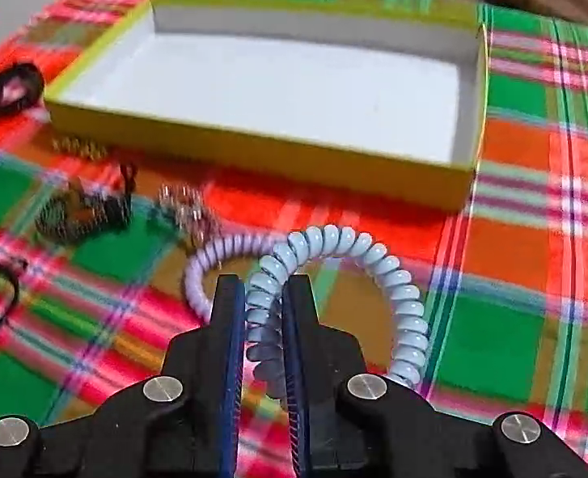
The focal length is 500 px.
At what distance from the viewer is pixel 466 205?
254 mm

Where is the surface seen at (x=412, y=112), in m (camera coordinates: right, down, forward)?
(0.075, -0.078, 0.300)

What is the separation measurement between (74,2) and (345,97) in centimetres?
35.0

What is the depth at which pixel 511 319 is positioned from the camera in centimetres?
21.1

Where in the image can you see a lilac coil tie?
[200, 266]

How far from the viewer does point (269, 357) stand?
12.3 centimetres

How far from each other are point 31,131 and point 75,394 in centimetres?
21.7

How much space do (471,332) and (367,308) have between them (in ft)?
0.159

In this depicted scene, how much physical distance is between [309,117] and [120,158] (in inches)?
4.85

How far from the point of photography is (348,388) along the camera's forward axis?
0.080 m

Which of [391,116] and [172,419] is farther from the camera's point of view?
[391,116]

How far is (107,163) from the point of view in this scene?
0.981ft

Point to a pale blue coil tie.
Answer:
(343, 263)

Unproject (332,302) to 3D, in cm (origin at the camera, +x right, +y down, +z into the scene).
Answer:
(1.8, 2.9, 22.8)

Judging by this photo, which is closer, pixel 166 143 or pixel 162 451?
pixel 162 451

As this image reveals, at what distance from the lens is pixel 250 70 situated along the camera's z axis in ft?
1.133

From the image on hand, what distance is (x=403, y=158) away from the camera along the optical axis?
0.770 feet

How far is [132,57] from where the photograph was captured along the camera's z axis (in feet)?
1.232

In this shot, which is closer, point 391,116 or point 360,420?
point 360,420
